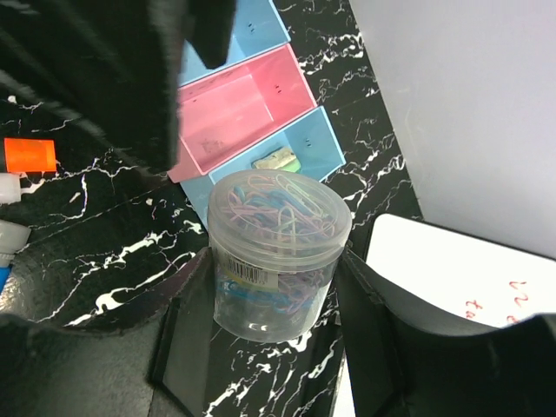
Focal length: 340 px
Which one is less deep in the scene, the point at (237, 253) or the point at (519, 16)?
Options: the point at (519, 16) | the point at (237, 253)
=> the point at (237, 253)
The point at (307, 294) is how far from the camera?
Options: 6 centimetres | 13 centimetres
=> 13 centimetres
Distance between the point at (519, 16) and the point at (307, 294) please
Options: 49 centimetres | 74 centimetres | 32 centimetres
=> 49 centimetres
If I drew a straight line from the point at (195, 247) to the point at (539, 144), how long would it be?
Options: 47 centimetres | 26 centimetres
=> 47 centimetres
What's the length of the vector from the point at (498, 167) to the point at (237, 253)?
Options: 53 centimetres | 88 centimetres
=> 53 centimetres
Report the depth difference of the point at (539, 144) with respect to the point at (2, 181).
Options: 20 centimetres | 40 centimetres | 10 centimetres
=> 20 centimetres
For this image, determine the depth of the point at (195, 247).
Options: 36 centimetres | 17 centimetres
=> 36 centimetres
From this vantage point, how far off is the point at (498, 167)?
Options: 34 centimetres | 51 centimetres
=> 51 centimetres
